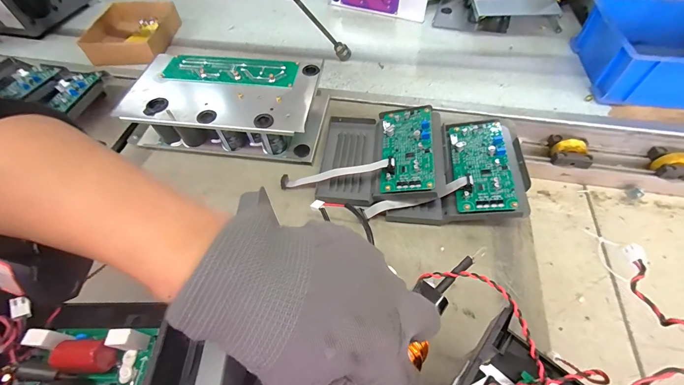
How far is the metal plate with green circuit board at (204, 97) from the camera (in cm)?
44.9
